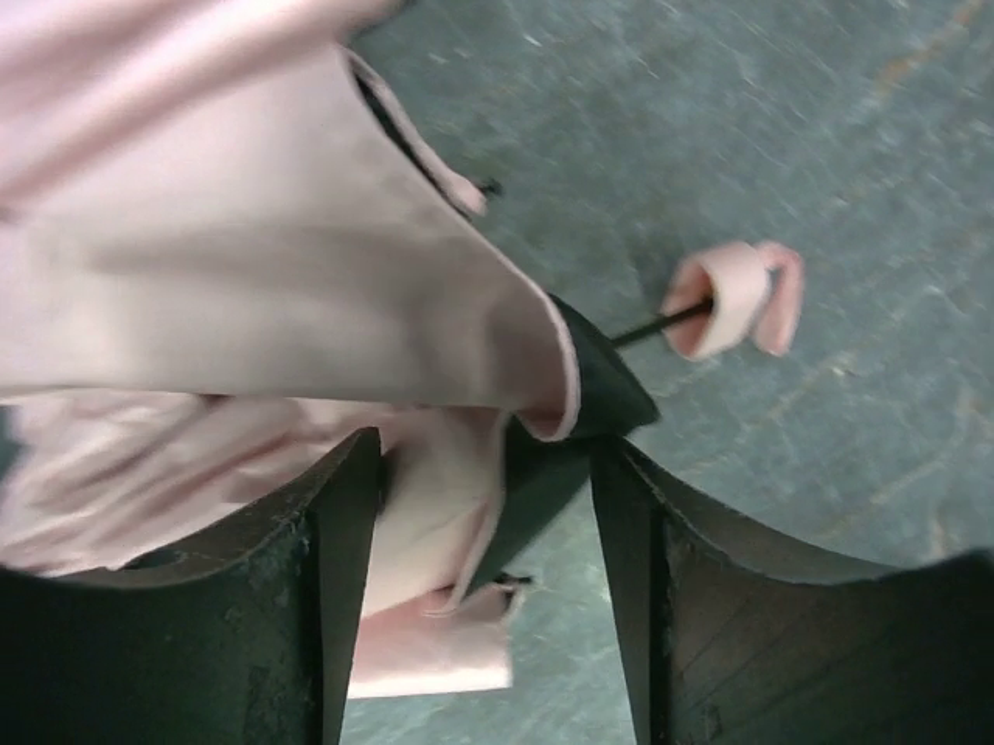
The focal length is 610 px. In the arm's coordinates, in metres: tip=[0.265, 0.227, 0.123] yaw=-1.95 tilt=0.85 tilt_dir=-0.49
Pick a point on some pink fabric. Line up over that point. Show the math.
Pink fabric: at (730, 272)
Spot straight below the gripper: (480, 439)
Gap right in the image ~ 0.103 m
Gap up in the image ~ 0.053 m
Image right, in the arm's axes = (cos(yaw), sin(yaw)) = (cos(-1.95), sin(-1.95)) = (-0.370, -0.929)
Image up, in the arm's axes = (-sin(yaw), cos(yaw)) = (0.929, -0.370)
Move = gap right * image right + gap up * image up = 0.103 * (-0.370, -0.929) + 0.053 * (0.929, -0.370) = (0.011, -0.115) m
Goal = tip + move = (0.265, 0.227) + (0.011, -0.115) = (0.276, 0.112) m
Distance to move = sqrt(0.011**2 + (-0.115)**2) = 0.116 m
Lined up before the move (within 0.02 m)? 0.116 >= 0.02, so no
